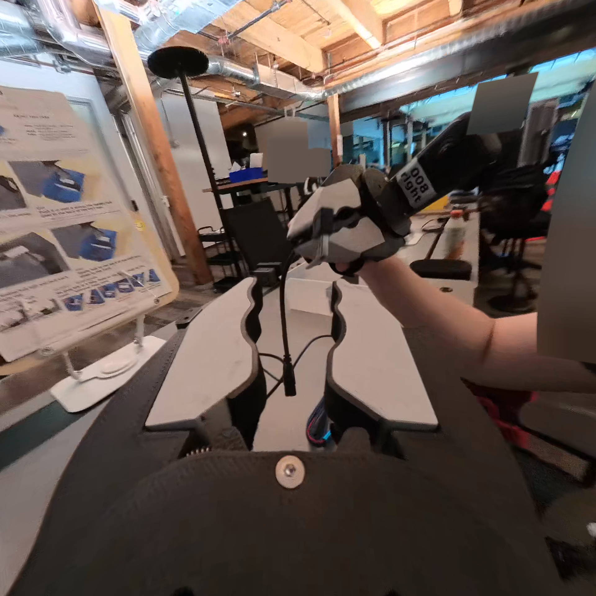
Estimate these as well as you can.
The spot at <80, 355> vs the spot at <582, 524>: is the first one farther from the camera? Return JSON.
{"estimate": true}
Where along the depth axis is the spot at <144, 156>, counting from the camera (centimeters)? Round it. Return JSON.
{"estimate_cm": 416}
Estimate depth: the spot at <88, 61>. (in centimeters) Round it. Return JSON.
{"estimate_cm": 250}
